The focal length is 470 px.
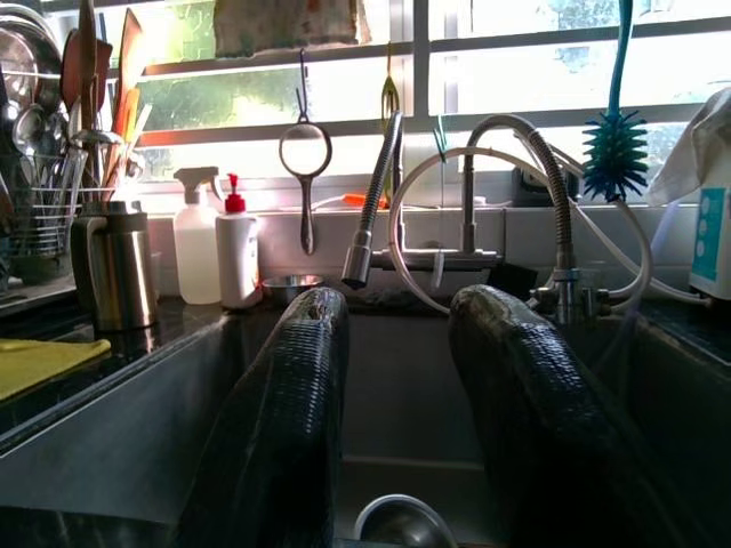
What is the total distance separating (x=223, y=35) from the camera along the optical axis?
66.7cm

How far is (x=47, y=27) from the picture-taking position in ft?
2.075

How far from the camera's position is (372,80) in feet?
2.122

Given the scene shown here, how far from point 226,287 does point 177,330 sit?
4.06 inches

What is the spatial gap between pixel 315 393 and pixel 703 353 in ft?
1.575

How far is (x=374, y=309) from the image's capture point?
615 mm

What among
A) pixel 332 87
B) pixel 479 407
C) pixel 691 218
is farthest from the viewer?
pixel 332 87

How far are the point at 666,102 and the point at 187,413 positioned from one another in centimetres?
71.5

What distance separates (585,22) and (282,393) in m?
0.704

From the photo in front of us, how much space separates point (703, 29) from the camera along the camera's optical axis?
563 mm

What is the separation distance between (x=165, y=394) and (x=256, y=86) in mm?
466

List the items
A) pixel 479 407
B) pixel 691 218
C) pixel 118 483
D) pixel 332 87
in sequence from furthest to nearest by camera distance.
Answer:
1. pixel 332 87
2. pixel 691 218
3. pixel 118 483
4. pixel 479 407

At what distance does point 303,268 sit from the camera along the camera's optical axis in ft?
2.272

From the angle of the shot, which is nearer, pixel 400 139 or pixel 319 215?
pixel 400 139

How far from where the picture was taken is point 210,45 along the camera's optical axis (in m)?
0.685

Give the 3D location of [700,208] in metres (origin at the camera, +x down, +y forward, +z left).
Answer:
(-0.074, 0.525, -0.386)

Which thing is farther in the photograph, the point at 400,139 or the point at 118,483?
the point at 400,139

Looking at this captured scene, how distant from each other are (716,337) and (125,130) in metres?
0.789

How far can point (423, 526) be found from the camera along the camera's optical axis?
0.466 metres

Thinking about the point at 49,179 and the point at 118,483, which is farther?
the point at 49,179

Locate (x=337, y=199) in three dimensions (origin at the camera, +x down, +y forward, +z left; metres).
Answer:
(-0.110, 0.691, 0.049)

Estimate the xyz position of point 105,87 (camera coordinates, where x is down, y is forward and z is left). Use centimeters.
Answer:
(-26.1, 63.8, 37.3)

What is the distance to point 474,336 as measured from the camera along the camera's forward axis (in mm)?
88
